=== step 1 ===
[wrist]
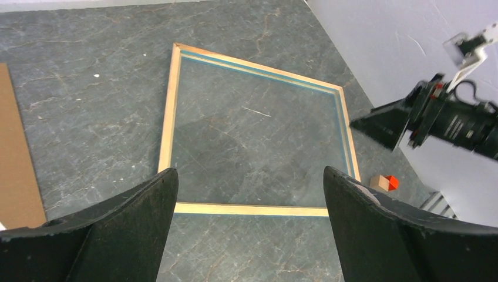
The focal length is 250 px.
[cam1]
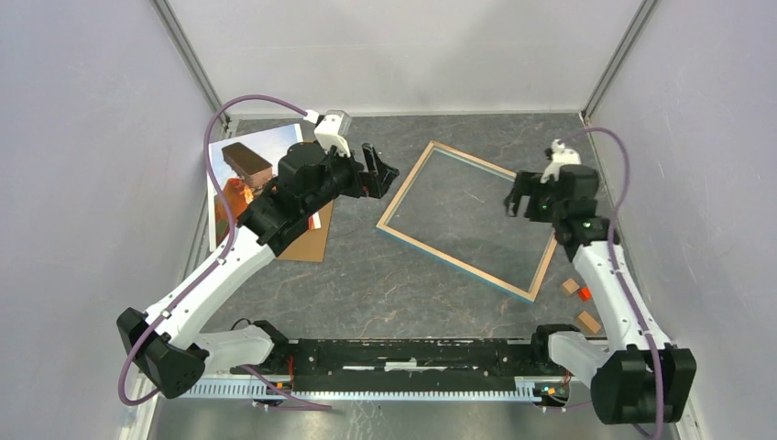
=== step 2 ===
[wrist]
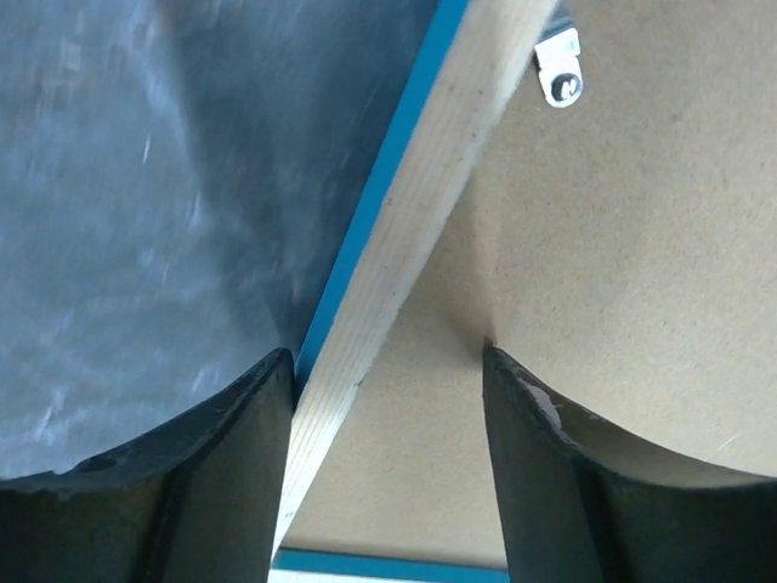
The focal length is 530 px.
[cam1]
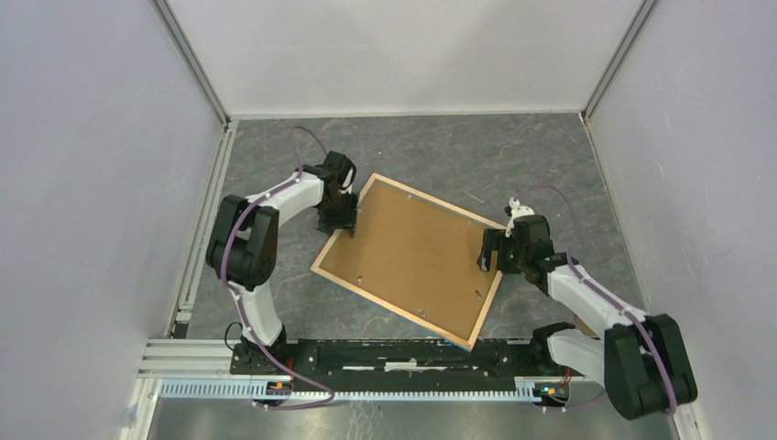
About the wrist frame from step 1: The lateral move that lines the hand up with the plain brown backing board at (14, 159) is thirty-three centimetres to the left.
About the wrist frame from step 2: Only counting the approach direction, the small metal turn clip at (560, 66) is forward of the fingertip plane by three centimetres.
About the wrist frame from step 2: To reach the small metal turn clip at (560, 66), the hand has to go right.
